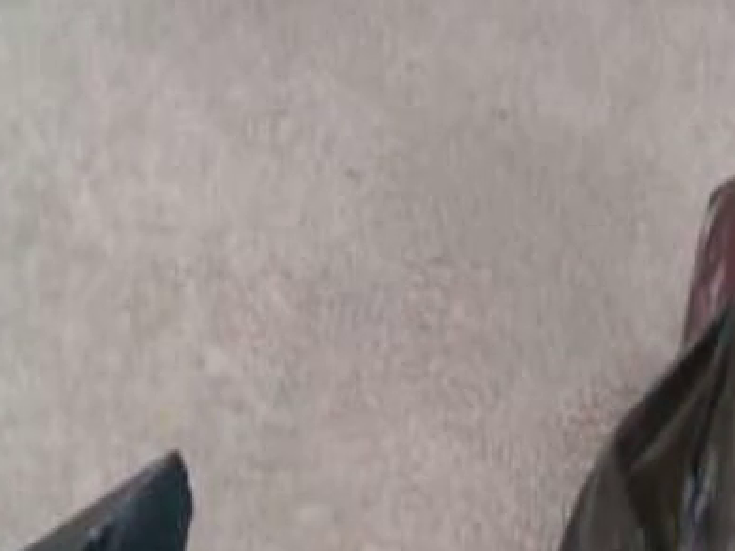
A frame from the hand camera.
closer one? the point at <624, 133> / the point at <472, 519>
The point at <472, 519> is closest.
Pick the nearer of the point at <715, 106> and the point at <12, 300>.
The point at <12, 300> is nearer the lens.
So how far is the point at <12, 300> from the point at <287, 268>, in metres? A rough figure will do.
Estimated: 0.11 m.
What's the depth to the point at <287, 268>, in metres? A rough figure will do.
Somewhere near 0.42 m.
Measure the straight-line distance from the point at <449, 140> to the point at <472, 519>. Answer in metres. A rough figure will do.
Best guess: 0.15 m.
